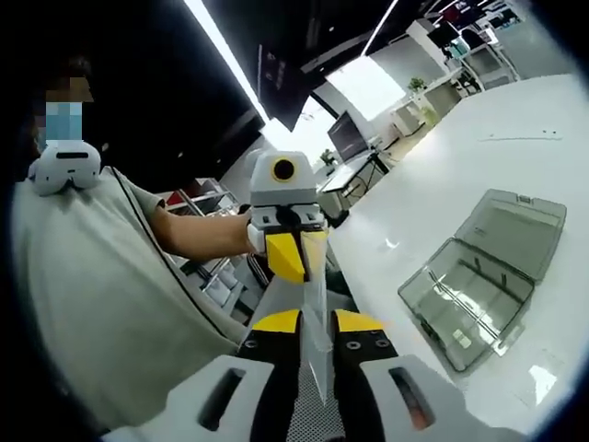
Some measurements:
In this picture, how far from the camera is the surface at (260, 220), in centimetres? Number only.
20.9

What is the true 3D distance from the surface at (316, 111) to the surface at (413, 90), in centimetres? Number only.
235.0

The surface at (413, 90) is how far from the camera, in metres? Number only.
3.129

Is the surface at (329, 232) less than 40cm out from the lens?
No

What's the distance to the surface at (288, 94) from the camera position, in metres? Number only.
0.813

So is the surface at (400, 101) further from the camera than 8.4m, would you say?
No

